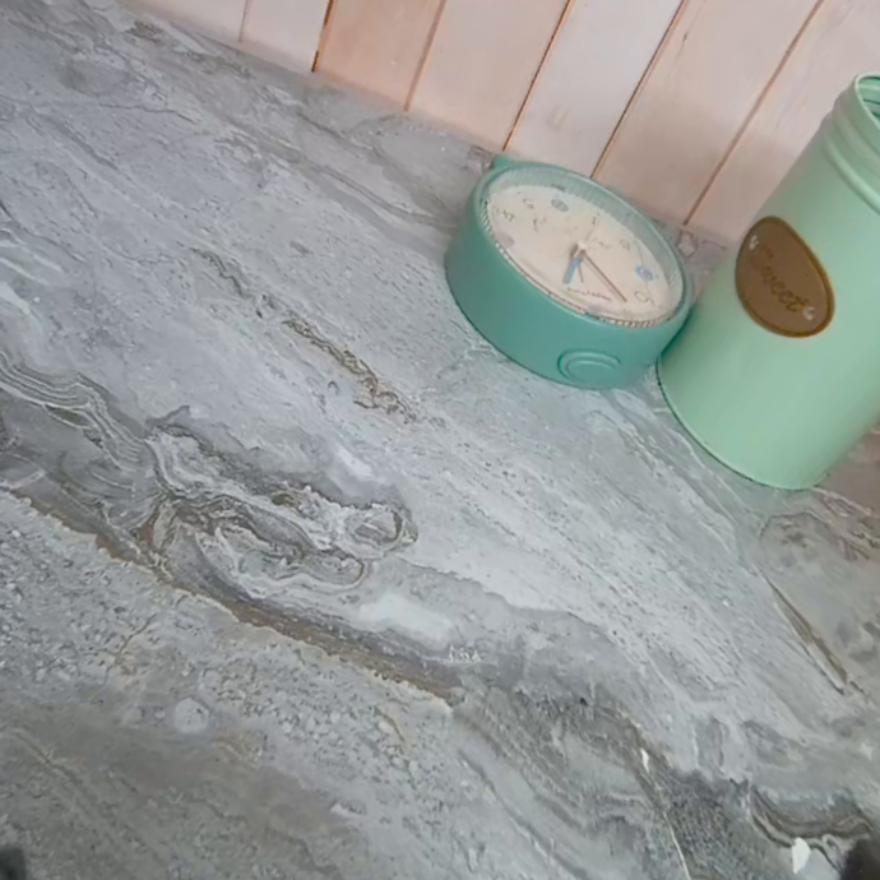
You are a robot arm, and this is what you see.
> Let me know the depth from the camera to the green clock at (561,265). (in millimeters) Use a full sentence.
Measured from the camera, the green clock at (561,265) is 418mm away.
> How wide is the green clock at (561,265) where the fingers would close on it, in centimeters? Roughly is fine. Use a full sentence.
The breadth of the green clock at (561,265) is about 11cm.
